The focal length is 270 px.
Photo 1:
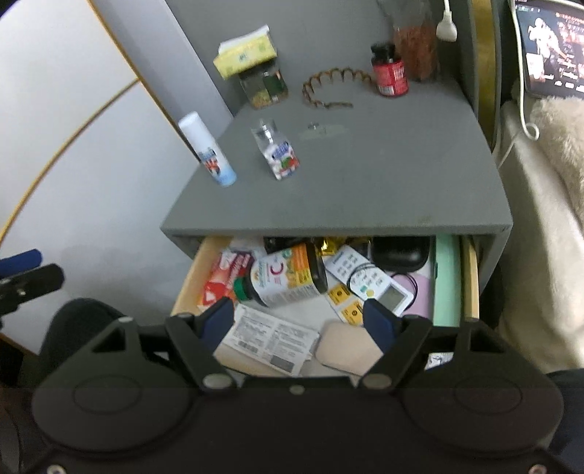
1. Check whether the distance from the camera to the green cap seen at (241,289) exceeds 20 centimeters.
Yes
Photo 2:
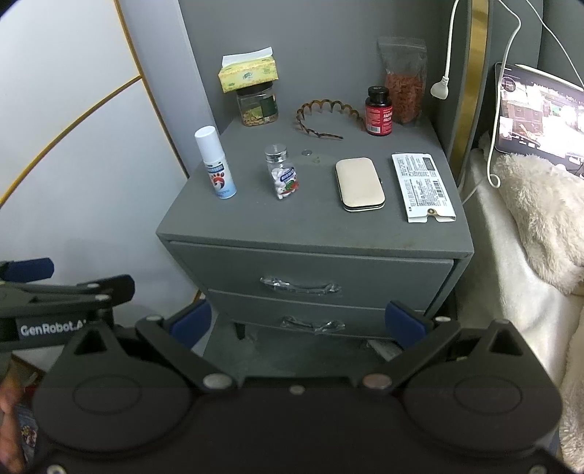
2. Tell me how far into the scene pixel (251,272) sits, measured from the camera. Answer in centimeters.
Approximately 45.7 centimeters
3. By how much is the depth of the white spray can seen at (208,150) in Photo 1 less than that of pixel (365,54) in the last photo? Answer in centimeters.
13.9 centimeters
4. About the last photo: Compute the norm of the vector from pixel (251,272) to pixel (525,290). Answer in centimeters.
Approximately 43.9 centimeters
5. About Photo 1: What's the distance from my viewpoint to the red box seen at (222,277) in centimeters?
Approximately 46.7 centimeters
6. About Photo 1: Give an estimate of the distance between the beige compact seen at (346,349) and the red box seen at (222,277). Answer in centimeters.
Approximately 25.1 centimeters
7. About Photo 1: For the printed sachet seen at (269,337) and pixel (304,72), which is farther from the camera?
Pixel (304,72)
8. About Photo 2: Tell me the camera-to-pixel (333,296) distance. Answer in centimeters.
Approximately 47.1 centimeters
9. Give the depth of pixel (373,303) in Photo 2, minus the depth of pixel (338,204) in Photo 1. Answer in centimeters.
15.6 centimeters
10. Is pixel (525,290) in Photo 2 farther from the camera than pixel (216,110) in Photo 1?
No
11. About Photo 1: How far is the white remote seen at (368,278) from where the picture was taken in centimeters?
Approximately 37.4 centimeters
